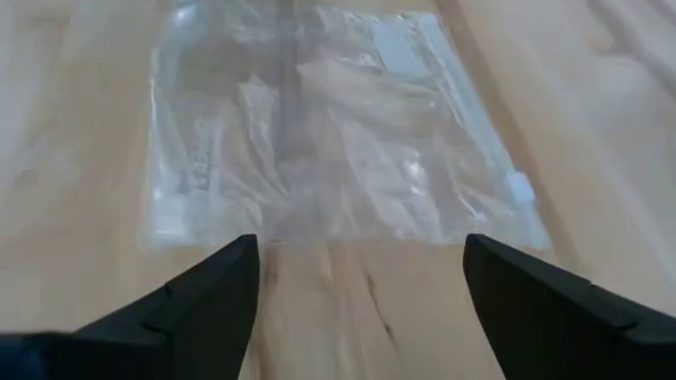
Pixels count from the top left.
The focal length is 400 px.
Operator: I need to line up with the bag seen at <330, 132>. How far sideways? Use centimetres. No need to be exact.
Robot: left 1
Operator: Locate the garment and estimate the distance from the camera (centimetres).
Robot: No garment in view.
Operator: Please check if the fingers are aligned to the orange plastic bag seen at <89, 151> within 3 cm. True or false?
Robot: No orange plastic bag in view.
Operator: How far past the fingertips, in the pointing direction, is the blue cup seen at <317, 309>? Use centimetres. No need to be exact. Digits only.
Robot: No blue cup in this image.
